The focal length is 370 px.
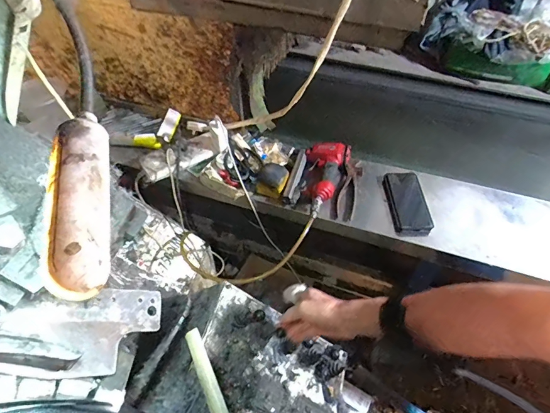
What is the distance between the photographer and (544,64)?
1.129 metres

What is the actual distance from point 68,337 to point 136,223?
14.0 cm

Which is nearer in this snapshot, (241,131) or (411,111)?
(241,131)

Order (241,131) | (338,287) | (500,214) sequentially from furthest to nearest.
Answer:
(338,287) > (241,131) > (500,214)

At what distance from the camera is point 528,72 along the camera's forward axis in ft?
3.823

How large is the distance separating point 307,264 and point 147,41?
1015 millimetres

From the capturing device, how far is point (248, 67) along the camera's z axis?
98.3cm

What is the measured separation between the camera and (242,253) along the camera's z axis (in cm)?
166.3

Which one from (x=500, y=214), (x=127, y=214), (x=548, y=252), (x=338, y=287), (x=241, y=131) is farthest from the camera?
(x=338, y=287)

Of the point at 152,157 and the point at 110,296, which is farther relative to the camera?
the point at 152,157

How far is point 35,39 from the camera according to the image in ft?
3.494

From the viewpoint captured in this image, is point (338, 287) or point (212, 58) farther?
point (338, 287)

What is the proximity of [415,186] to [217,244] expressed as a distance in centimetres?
97.1

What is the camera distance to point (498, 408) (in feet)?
4.213

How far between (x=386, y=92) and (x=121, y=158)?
0.896 meters

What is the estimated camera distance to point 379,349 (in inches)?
58.11

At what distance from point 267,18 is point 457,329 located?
0.712 m

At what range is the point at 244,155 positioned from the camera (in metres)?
0.999

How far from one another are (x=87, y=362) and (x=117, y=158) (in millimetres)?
802

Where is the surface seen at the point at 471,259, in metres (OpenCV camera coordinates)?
(0.430, 0.115, 0.819)

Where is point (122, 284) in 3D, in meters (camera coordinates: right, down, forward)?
(-0.333, 0.170, 0.815)

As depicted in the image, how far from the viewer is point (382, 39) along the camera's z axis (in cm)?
81.9

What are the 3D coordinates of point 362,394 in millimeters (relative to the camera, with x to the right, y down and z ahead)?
(326, 701, 1396)
